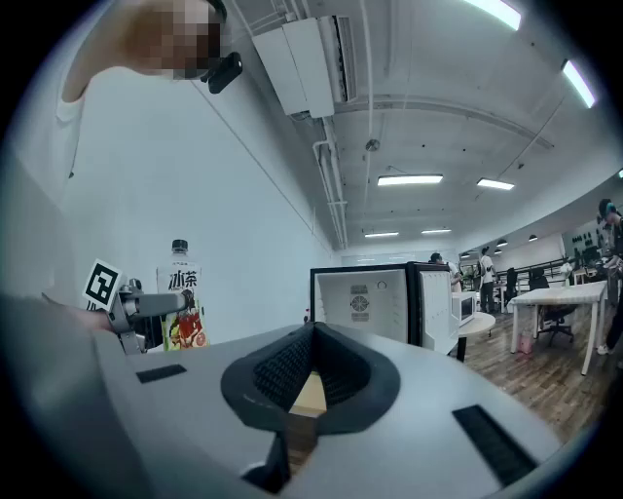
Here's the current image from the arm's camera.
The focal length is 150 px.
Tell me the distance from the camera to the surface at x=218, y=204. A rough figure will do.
Roughly 73 cm.
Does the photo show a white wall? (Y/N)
Y.
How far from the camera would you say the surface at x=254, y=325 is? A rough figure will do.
Roughly 97 cm.
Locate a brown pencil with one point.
No brown pencil in this image.
